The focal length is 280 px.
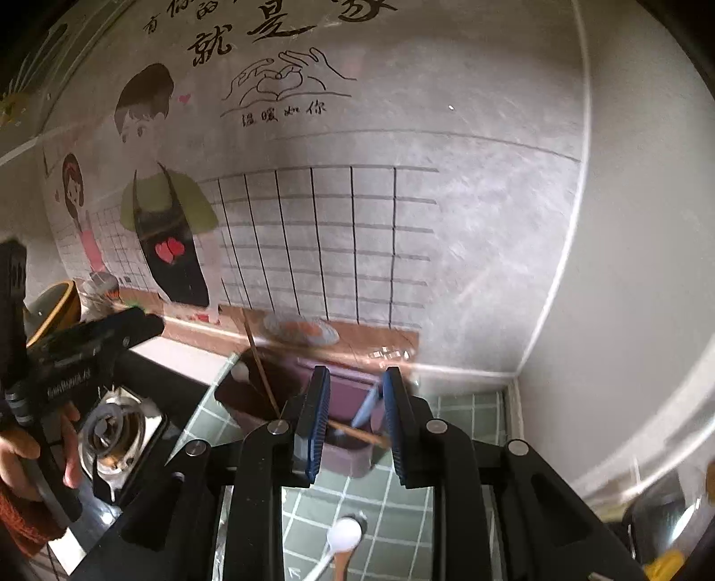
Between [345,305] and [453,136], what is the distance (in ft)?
0.74

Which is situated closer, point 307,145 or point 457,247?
point 307,145

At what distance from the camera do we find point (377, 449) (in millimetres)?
323

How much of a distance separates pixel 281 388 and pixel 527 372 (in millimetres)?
316

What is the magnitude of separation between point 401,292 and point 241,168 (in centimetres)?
22.7

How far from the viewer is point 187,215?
31.3 centimetres

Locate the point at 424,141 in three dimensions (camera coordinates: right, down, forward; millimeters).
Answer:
(60, -141, 204)

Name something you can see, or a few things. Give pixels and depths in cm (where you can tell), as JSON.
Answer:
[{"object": "purple utensil holder", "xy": [348, 447]}, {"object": "white spoon", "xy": [343, 534], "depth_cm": 22.0}, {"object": "gas stove", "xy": [115, 429]}, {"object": "green-tiled counter", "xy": [464, 425]}]

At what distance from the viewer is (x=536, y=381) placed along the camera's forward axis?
0.862 ft

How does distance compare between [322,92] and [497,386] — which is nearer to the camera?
[322,92]

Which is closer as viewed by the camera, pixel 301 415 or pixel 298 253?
pixel 301 415

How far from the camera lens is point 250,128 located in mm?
227

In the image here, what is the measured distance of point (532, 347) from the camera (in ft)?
0.96

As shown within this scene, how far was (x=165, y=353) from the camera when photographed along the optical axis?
1.549 ft

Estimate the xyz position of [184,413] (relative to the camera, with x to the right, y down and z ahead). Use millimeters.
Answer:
(-277, 178, 356)

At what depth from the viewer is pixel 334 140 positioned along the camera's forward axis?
22.2 cm

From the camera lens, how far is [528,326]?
0.28m
